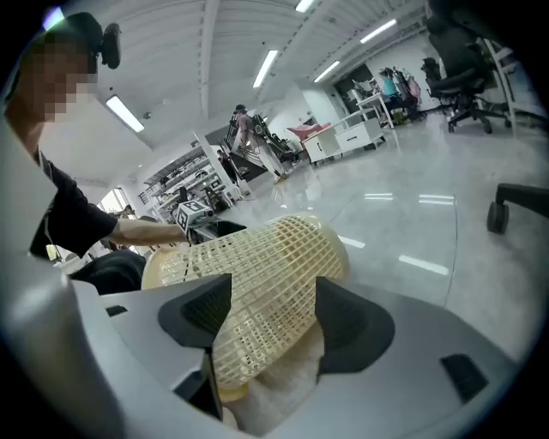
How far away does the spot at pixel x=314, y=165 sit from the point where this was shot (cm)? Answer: 199.0 centimetres.
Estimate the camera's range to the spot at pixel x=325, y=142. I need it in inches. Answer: 62.2 inches.
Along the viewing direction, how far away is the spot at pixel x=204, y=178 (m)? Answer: 3.184 metres.
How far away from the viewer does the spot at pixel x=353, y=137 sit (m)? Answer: 1.164 metres.
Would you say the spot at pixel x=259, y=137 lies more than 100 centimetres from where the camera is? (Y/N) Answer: Y.
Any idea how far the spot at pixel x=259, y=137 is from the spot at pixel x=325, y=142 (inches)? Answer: 43.6 inches.
